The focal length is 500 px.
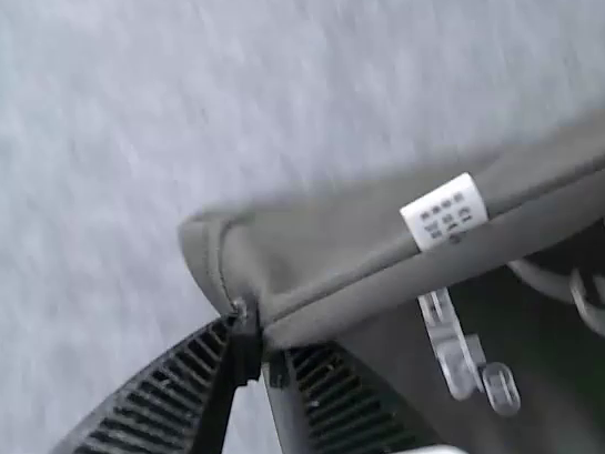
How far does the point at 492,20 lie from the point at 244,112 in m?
0.123

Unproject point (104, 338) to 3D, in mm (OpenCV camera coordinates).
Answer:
(-93, 52, 235)

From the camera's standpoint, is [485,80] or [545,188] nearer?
[545,188]

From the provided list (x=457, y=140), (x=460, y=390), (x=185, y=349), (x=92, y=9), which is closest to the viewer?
(x=185, y=349)

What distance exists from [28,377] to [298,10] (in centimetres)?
22.2

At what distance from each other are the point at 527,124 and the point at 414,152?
50mm

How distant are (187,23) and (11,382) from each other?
198mm

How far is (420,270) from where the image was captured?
12.0 centimetres

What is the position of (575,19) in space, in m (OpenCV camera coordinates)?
(0.123, -0.094, 0.236)

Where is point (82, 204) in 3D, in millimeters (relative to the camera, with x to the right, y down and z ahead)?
(-110, -11, 248)

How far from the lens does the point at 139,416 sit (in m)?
0.086

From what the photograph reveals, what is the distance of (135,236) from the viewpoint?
0.242 m

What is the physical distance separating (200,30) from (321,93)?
2.89 inches

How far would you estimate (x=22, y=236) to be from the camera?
24.9cm

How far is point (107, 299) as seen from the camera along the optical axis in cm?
23.9

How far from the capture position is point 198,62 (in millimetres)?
256

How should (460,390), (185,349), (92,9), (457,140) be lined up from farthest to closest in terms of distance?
(92,9)
(457,140)
(460,390)
(185,349)

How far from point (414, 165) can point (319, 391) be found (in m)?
0.157

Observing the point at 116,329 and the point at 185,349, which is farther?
the point at 116,329

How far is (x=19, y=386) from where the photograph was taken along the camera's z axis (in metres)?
0.236

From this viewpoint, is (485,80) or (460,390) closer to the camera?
(460,390)

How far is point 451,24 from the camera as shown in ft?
0.795

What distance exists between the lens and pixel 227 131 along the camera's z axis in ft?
0.810
